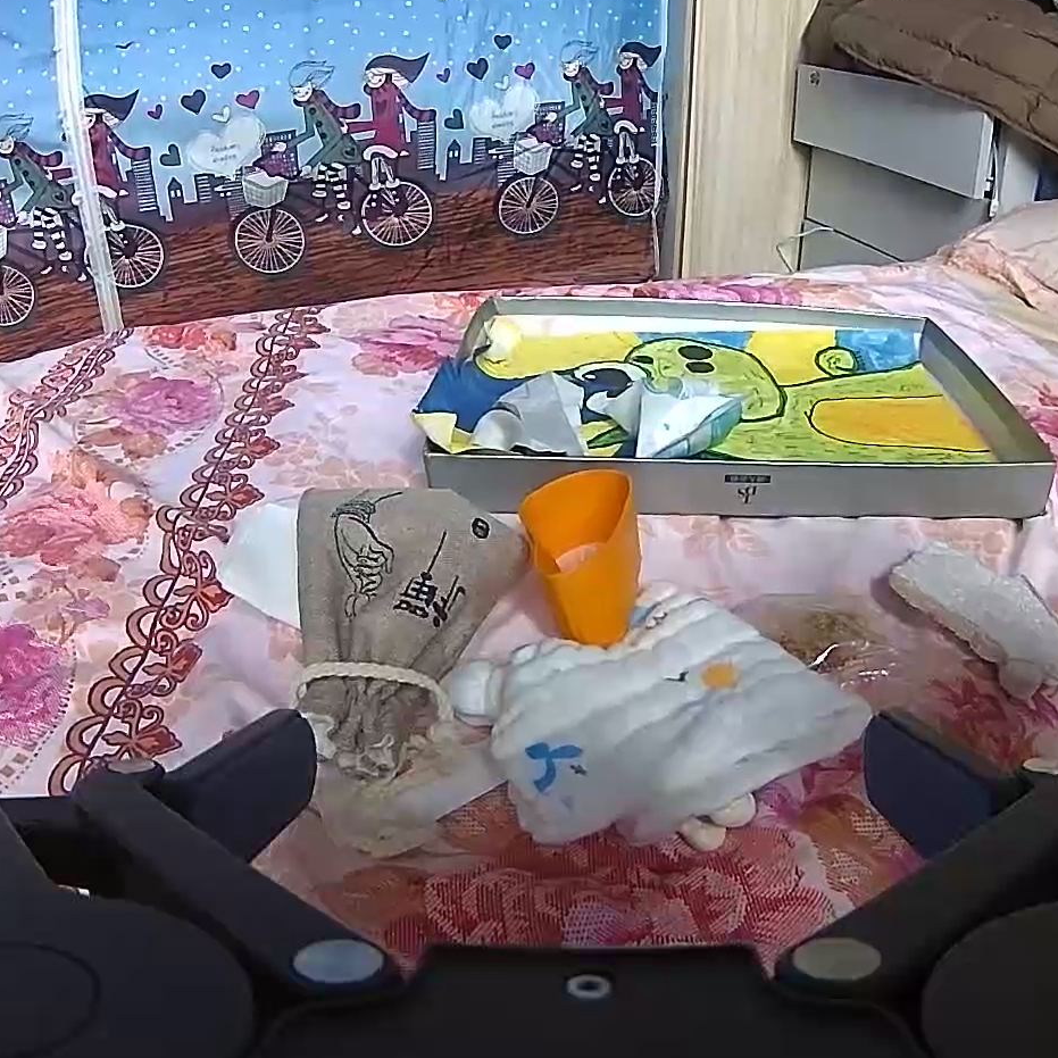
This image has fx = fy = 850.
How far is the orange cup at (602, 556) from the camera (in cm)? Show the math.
True size ≈ 4.6 cm
Edges: (535, 567), (639, 551)
Apparent size = √((639 − 535)² + (567 − 551)²) = 105 px
Distance from the camera = focal length × true size ÷ apparent size = 850 × 4.6 ÷ 105 = 37.2 cm
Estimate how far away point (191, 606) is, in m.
0.371
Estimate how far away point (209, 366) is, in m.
0.607
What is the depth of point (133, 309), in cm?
102.7
